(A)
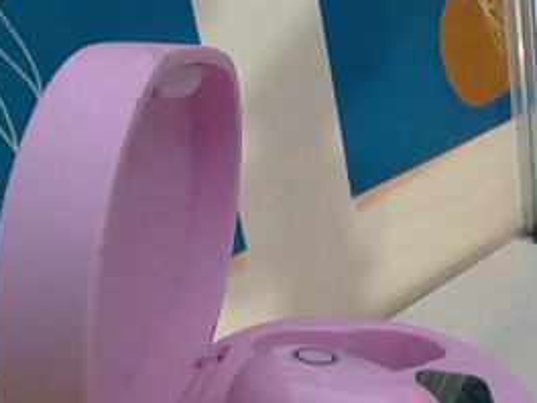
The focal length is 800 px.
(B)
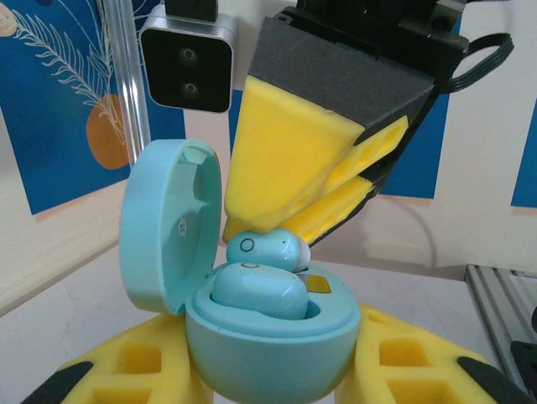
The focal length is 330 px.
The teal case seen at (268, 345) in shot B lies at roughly 5.9 centimetres from the camera.
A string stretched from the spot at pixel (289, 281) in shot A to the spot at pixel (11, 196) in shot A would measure 68.7 centimetres.
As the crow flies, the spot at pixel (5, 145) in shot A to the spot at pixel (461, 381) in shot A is 52.4 centimetres.
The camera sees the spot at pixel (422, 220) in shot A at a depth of 83.4 centimetres.
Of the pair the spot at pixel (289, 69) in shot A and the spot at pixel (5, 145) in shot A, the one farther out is the spot at pixel (289, 69) in shot A.
